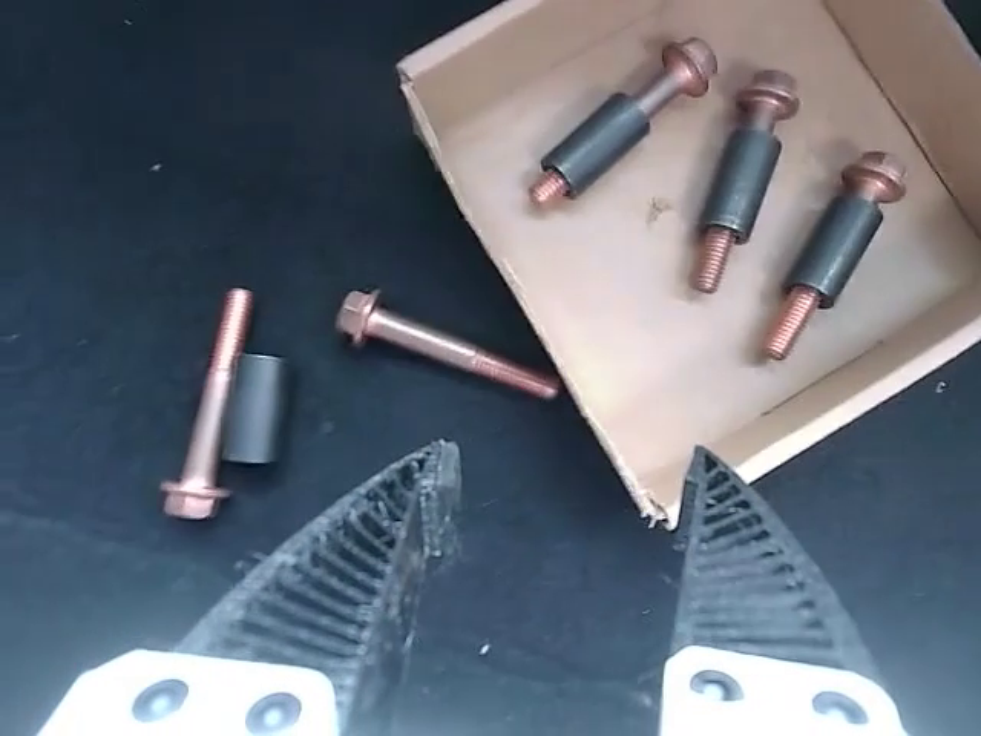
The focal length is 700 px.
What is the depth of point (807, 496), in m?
0.230
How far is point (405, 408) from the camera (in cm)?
23.4
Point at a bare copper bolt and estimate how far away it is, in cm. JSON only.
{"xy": [448, 344], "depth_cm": 22.7}
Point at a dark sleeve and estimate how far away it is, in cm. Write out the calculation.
Location: (255, 410)
Edges: (246, 463), (264, 354)
Size in the image = √((264 - 246)² + (463 - 354)²) = 110 px
Physical size ≈ 3.5 cm
Distance from the camera = focal length · physical size / size in the image = 700 · 3.5 / 110 = 22.3 cm
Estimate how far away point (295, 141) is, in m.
0.243
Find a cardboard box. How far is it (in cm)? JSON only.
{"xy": [620, 404], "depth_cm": 23.0}
